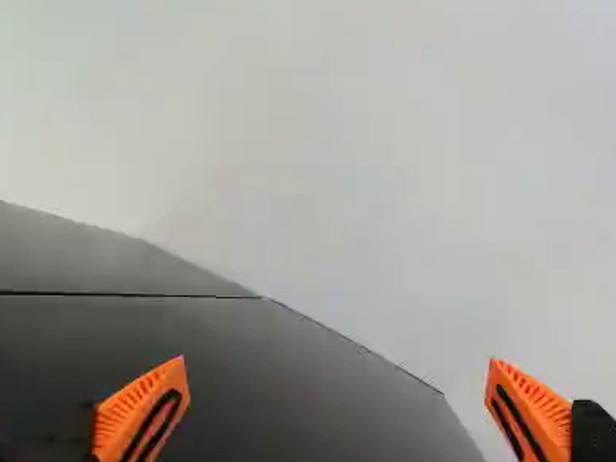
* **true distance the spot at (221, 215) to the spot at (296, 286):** 263 mm
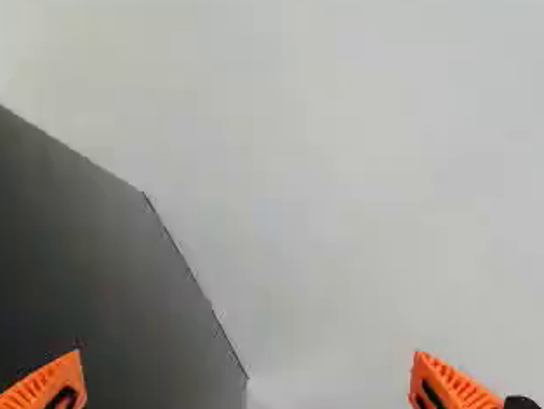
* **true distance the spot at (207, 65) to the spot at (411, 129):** 456 mm
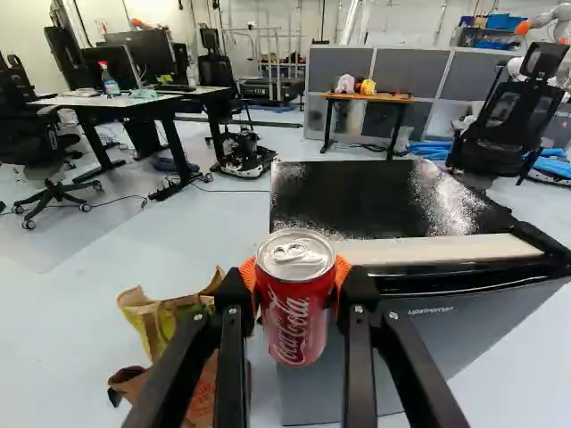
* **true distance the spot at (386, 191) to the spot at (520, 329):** 1228 mm
